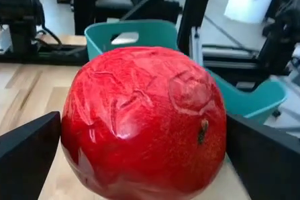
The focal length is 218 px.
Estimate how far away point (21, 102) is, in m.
0.368
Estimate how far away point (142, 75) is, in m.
0.087
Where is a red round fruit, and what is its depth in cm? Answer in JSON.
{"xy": [147, 119], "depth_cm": 7.7}
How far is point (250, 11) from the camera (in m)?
3.661
